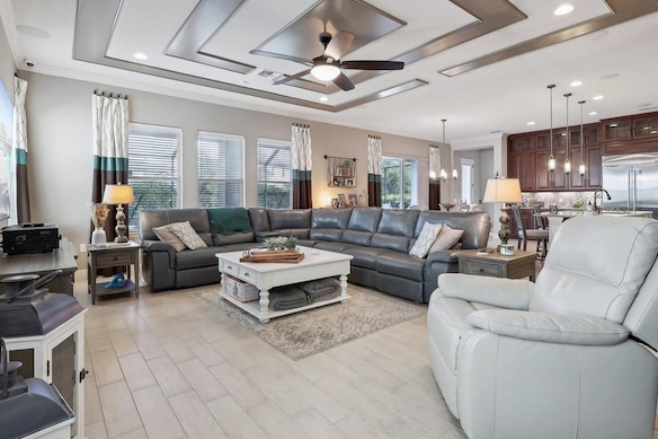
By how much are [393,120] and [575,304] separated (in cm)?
654

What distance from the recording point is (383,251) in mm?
4656

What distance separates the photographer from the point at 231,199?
21.3ft

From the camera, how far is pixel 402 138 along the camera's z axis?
9.23m

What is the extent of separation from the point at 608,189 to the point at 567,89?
353 centimetres

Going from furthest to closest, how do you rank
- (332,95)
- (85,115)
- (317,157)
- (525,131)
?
(525,131) > (317,157) > (332,95) > (85,115)

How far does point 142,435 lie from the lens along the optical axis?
178cm

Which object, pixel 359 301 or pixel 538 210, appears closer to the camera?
pixel 359 301

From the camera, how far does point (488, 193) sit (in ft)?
11.3

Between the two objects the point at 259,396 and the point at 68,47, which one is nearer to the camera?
the point at 259,396

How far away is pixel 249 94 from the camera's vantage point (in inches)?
235

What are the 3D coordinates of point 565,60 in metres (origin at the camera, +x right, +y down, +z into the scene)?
(2.92, -1.96, 4.33)

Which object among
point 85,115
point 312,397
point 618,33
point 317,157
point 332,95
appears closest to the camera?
point 312,397

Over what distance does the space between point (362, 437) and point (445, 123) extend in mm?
7440

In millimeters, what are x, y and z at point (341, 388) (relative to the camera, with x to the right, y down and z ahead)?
(80, 1021, 2153)

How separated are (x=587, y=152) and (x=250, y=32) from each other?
8.20m

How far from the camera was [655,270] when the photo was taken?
1499 millimetres

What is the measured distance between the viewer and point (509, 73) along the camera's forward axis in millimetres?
4823

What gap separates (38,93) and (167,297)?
3194mm

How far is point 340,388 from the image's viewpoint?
2.16 m

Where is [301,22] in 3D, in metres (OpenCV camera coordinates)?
(-0.27, -1.94, 3.53)

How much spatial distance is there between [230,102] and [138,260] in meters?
3.27

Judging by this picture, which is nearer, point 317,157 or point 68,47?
point 68,47
